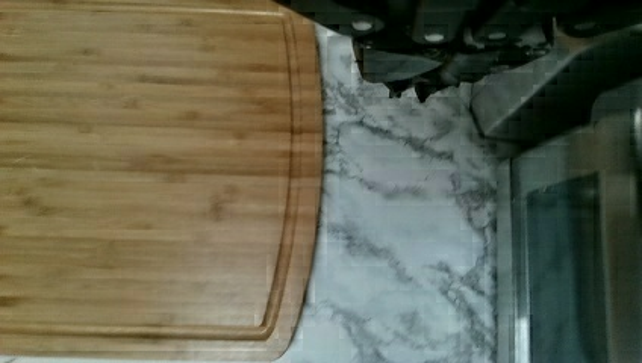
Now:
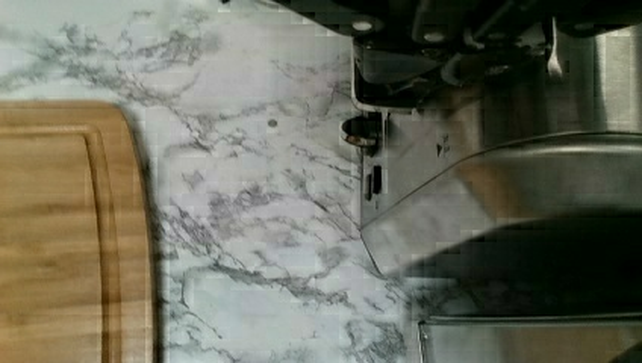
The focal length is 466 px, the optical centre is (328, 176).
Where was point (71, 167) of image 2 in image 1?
[273, 40]
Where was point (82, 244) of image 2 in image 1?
[279, 92]
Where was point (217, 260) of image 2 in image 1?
[362, 119]
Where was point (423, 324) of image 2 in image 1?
[512, 159]
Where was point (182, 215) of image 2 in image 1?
[339, 85]
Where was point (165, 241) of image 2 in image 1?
[327, 101]
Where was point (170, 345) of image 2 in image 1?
[328, 171]
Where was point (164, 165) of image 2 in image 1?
[331, 49]
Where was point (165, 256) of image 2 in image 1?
[327, 112]
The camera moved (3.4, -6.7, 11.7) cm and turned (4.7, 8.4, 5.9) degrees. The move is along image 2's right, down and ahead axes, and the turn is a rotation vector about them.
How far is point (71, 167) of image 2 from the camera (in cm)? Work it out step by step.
Match in image 1: (273, 40)
Lens distortion: small
With the camera's turn undone = (273, 40) rotated by (-4.7, -8.4, -5.9) degrees = (192, 87)
Disparity in x = 192 - 71 = 121 px
Pixels from centre = 192 - 328 = -136 px
Depth = (focal length * move right - pixels from centre * move ahead) / disparity = (466 * 3.4 - (-136) * 11.7) / 121 = (1584.4 - (-1591.2)) / 121 = 3175.6 / 121 = 26.2 cm
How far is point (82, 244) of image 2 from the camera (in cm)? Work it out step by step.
Match in image 1: (279, 92)
Lens distortion: small
With the camera's turn undone = (279, 92) rotated by (-4.7, -8.4, -5.9) degrees = (203, 138)
Disparity in x = 203 - 82 = 121 px
Pixels from centre = 203 - 328 = -125 px
Depth = (focal length * move right - pixels from centre * move ahead) / disparity = (466 * 3.4 - (-125) * 11.7) / 121 = (1584.4 - (-1462.5)) / 121 = 3046.9 / 121 = 25.2 cm
